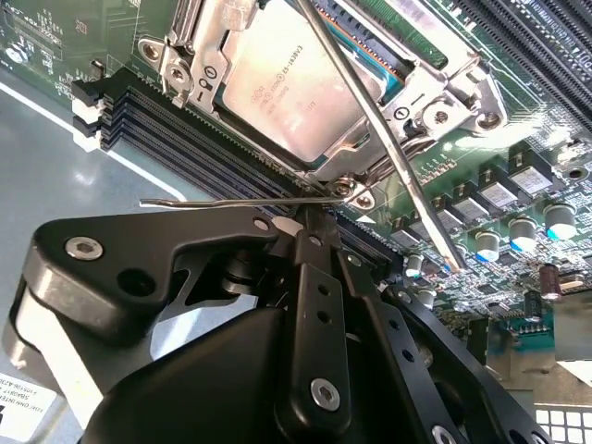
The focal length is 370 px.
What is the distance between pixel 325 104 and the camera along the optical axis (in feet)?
0.357

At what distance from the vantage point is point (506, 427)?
0.082 m

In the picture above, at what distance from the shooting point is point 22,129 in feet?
0.509

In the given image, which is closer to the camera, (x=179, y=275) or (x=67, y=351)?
(x=67, y=351)

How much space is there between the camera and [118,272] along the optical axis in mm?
72

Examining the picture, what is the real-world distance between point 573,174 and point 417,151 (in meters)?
0.045

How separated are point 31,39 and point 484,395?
0.630ft

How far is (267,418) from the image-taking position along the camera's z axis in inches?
2.45

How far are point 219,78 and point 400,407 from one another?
0.332 ft

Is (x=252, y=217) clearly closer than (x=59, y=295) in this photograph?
No

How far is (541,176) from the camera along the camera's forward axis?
104mm

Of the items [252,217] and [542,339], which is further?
[542,339]

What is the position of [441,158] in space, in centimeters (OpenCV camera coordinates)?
(4.7, -2.0, 11.8)

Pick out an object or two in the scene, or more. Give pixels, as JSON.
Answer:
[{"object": "thin lever", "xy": [240, 202]}]

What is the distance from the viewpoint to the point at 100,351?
0.066 metres

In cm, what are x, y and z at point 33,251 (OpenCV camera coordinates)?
(-4.9, 0.5, 6.7)

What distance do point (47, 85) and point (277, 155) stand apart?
0.355 ft

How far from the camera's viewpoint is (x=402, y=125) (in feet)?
0.350
